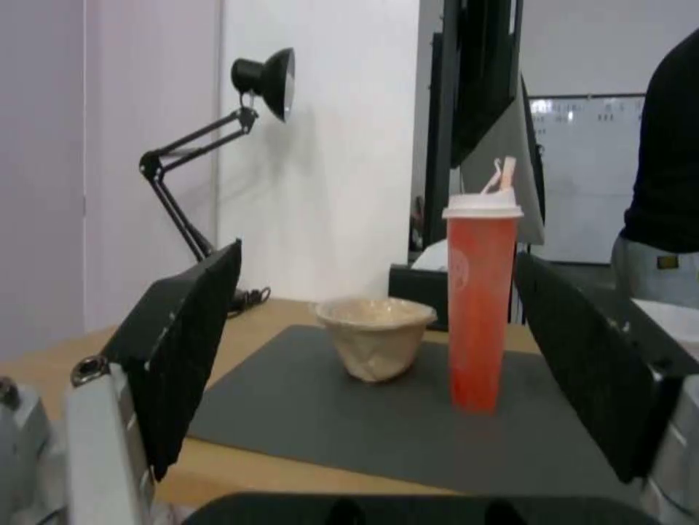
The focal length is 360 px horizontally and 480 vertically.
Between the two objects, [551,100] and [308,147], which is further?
[551,100]

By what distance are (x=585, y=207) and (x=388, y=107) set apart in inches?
99.03

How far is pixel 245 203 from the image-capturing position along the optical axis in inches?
39.08

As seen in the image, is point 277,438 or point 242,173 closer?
point 277,438

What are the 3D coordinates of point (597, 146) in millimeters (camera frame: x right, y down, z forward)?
(1922, -683, 2711)

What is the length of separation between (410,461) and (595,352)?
0.817 feet

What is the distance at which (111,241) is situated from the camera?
3.354 feet

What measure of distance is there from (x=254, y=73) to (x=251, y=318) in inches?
16.12

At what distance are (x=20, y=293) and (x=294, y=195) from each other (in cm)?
69.1

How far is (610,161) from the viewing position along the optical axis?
8.845ft

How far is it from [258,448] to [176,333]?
0.262 metres

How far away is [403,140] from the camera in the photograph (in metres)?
0.916

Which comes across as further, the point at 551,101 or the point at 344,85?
the point at 551,101

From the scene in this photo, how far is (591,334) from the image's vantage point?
0.091 meters

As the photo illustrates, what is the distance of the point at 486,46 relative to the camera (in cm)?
91.0

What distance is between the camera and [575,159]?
2.741 m

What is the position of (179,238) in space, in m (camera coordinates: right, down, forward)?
(-0.475, -0.056, 0.991)

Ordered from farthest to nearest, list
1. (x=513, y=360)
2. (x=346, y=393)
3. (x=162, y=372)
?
(x=513, y=360) → (x=346, y=393) → (x=162, y=372)

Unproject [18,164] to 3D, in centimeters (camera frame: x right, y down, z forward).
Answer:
(-79.1, -18.0, 84.0)

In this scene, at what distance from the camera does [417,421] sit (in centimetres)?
38.0

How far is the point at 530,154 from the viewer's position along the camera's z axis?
1705 millimetres

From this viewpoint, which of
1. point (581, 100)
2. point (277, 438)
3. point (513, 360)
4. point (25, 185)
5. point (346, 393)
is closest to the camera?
point (277, 438)

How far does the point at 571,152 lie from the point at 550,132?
20.3 cm
